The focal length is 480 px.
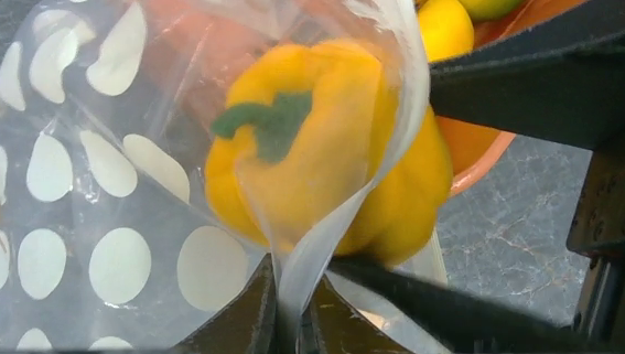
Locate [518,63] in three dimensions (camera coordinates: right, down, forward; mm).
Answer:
(55, -30, 131)

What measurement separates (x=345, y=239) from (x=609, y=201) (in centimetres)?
7.7

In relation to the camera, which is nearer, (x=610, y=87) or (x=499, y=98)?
(x=610, y=87)

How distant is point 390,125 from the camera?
0.127 m

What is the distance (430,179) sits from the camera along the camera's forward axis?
0.512 feet

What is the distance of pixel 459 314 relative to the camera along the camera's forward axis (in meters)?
0.116

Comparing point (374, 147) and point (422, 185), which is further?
point (422, 185)

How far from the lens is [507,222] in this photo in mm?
442

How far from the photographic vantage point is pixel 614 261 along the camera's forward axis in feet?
0.463

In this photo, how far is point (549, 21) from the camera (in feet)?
0.426

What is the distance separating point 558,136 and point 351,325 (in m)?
0.116

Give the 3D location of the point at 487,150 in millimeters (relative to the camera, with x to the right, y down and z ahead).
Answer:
(89, -13, 247)

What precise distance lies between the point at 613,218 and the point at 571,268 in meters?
0.367

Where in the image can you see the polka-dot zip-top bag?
(96, 204)

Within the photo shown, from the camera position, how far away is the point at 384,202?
0.140 meters

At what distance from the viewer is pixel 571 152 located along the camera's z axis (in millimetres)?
477

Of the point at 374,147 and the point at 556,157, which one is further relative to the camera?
the point at 556,157

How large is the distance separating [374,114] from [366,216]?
3.1 centimetres
